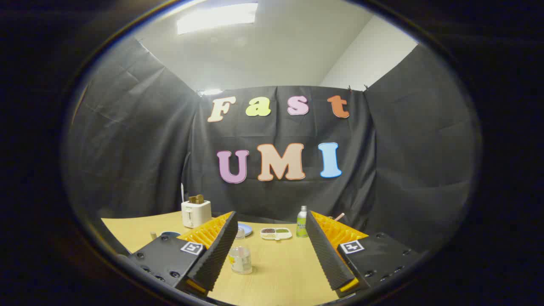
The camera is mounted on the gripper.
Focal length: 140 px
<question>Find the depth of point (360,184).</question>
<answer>about 864 millimeters</answer>
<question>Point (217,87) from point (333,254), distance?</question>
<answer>about 2063 millimeters</answer>
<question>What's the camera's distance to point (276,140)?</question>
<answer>about 1115 millimeters</answer>
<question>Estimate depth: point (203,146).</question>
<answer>about 1223 millimeters</answer>
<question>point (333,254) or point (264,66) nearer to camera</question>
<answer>point (333,254)</answer>
